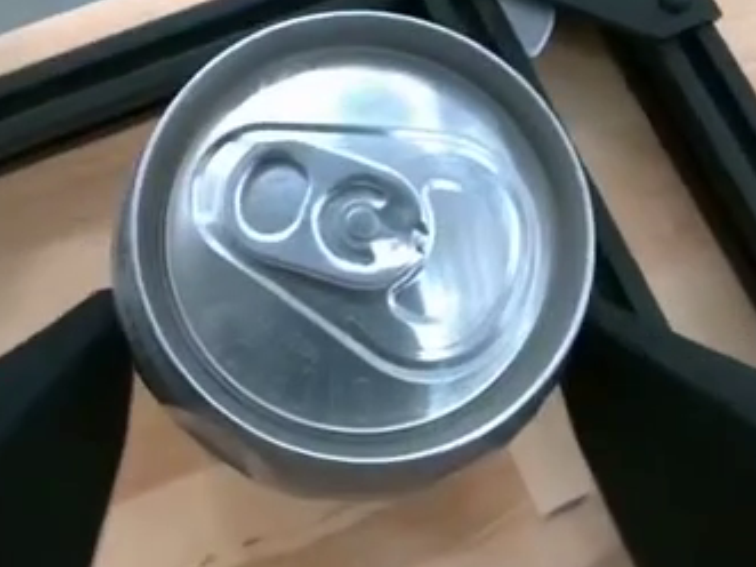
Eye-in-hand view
(1) Not the length, the width: how wide is the can? (in cm) Round it. Don't use digits.
Solution: six centimetres
